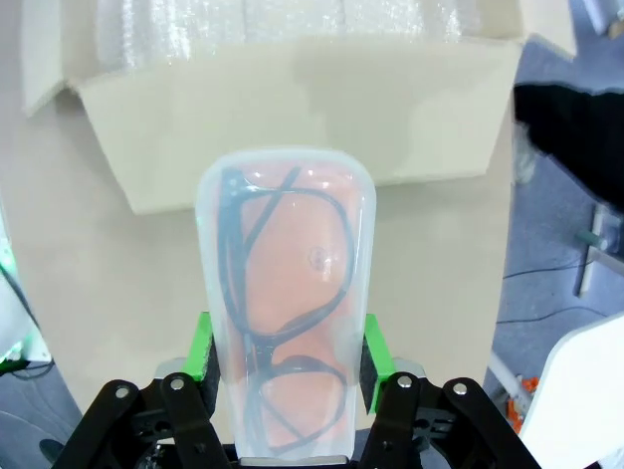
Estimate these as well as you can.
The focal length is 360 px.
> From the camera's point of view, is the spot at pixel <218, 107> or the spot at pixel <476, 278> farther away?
the spot at pixel <476, 278>
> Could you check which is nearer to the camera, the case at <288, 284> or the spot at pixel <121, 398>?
the spot at pixel <121, 398>
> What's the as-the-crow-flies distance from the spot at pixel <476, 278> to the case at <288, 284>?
about 34.3 cm
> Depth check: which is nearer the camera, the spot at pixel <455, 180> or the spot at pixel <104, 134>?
the spot at pixel <104, 134>
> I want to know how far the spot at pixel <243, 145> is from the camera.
about 27.1 cm
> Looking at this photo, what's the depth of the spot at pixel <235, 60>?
about 22.0 cm
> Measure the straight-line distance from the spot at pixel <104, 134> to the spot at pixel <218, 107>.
about 9.4 cm
